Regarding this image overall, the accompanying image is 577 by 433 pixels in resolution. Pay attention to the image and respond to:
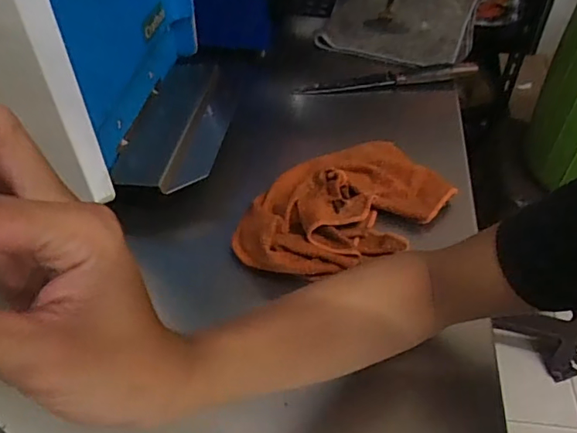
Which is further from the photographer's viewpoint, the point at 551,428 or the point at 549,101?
the point at 551,428

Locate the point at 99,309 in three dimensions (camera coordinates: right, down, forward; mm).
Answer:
(-63, 31, 171)

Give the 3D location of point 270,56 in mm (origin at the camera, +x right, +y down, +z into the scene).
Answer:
(-25, -218, 705)

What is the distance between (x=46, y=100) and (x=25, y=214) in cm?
23.7

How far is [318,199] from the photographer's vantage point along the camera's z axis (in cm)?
46.4

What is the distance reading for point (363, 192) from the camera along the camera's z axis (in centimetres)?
49.2

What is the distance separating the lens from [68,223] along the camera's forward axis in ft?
0.555

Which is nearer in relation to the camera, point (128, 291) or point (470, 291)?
point (128, 291)

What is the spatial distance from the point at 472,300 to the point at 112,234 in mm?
240

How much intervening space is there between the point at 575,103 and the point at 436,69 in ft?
1.157

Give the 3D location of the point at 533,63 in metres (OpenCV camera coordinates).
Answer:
(0.713, -0.445, 1.505)

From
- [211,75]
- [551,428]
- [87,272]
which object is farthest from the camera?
[551,428]

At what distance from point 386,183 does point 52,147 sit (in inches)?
11.64

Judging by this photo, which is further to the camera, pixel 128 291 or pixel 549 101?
pixel 549 101

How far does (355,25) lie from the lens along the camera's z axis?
754 millimetres

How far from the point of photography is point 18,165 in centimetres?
17.7

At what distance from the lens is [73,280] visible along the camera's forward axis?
0.563ft

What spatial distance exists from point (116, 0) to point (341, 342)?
0.455 m

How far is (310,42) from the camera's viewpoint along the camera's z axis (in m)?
0.752

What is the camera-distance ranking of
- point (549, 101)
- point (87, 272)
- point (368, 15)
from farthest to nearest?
1. point (549, 101)
2. point (368, 15)
3. point (87, 272)

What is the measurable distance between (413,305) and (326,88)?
1.296ft

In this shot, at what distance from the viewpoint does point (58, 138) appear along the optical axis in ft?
1.290

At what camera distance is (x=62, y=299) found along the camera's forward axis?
6.76 inches
